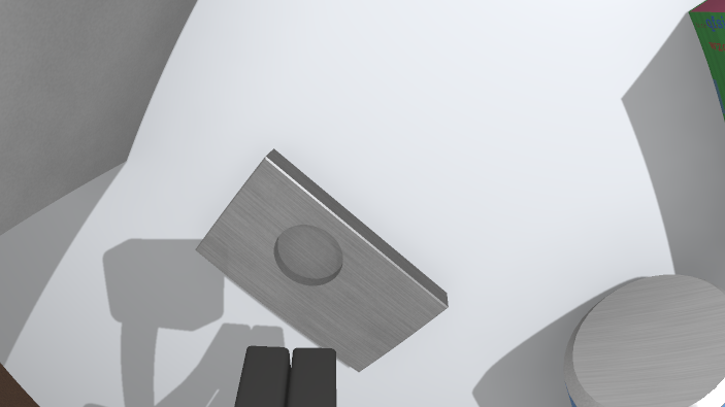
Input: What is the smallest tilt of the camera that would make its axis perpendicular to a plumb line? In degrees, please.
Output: 66
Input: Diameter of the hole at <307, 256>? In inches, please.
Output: 0.9
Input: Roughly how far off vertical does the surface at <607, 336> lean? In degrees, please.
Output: 0
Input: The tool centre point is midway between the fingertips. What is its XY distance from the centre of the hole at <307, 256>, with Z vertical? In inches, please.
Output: 0.4
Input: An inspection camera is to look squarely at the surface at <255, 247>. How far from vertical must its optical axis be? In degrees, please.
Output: 0
